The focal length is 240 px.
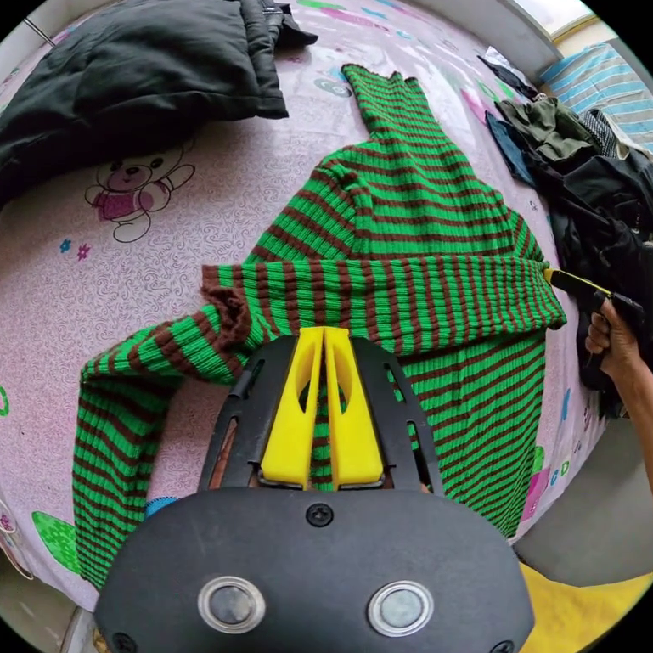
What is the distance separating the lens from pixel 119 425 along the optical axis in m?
0.128

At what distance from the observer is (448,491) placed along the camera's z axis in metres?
0.202

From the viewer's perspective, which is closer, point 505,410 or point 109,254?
point 109,254

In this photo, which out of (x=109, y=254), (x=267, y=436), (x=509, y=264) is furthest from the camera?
(x=509, y=264)

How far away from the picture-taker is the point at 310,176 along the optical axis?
0.191 meters

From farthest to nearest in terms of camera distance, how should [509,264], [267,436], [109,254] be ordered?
1. [509,264]
2. [109,254]
3. [267,436]

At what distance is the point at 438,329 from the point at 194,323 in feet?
0.603

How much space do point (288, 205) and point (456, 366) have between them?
20.4cm

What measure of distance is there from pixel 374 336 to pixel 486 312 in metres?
0.127

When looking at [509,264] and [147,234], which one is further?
[509,264]

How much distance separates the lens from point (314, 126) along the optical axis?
0.196m

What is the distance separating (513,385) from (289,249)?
11.12 inches

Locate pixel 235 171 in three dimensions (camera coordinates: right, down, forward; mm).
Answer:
(-77, -136, 173)

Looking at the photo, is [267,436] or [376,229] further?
[376,229]

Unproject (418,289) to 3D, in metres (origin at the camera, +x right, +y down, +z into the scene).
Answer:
(0.077, -0.031, 0.192)

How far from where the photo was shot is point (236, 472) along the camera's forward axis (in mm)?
58

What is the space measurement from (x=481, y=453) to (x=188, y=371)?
0.297m

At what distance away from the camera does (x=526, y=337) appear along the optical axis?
0.760ft

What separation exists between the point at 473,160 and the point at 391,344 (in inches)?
12.41

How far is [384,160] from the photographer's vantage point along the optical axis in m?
0.206

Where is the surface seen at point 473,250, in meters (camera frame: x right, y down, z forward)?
(0.158, -0.081, 0.223)

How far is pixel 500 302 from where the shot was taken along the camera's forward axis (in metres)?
0.215

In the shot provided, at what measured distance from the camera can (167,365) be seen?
114mm
